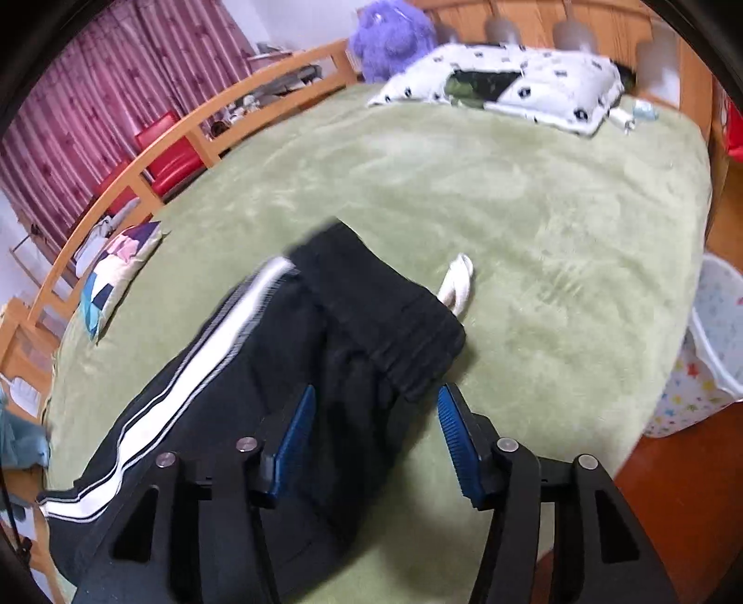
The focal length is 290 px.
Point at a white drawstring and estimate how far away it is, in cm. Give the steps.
Position in the image: (458, 278)
Edge pixels: (444, 278), (471, 290)
Span in pixels = sqrt((471 - 444)**2 + (290 - 278)**2) = 30 px
Actual span ~ 2.2 cm
Depth = focal length * actual span / span in pixels = 290 * 2.2 / 30 = 21.3 cm
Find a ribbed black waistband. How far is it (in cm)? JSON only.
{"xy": [385, 306], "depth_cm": 15.8}
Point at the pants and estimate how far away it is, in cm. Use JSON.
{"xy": [242, 371], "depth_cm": 18.9}
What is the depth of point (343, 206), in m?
0.336
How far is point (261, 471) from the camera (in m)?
0.067
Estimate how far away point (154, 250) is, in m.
0.576
